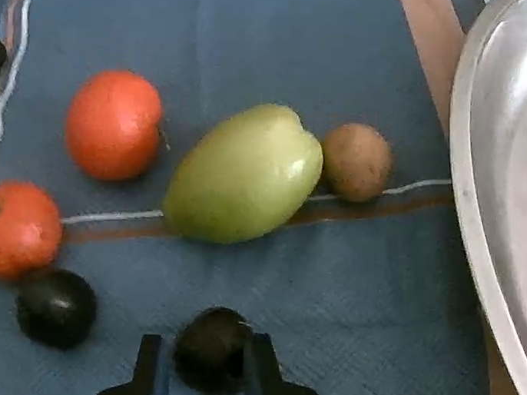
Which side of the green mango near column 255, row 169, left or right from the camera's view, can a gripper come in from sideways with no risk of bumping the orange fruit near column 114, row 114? right
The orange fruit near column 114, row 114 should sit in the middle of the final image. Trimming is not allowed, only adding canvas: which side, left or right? left
